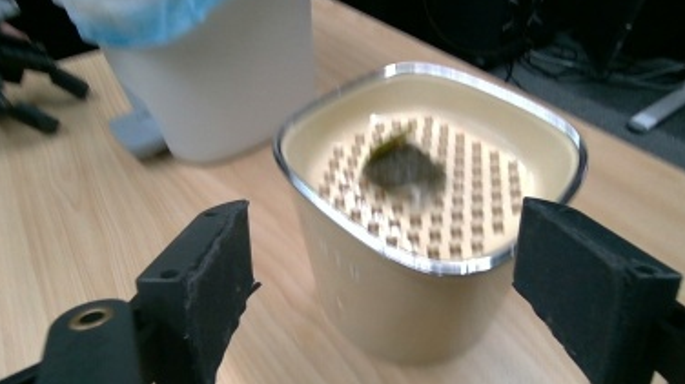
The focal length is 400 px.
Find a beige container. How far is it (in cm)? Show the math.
Position in the image: (219, 82)
Edges: (150, 111), (311, 33)
Size in pixels = sqrt((311 - 150)**2 + (111 - 33)**2) = 179 px
Actual size ~ 16.2 cm
Depth = focal length * actual size / size in pixels = 400 * 16.2 / 179 = 36.2 cm
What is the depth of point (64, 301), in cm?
29.1
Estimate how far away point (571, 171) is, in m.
0.198
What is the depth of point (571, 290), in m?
0.078
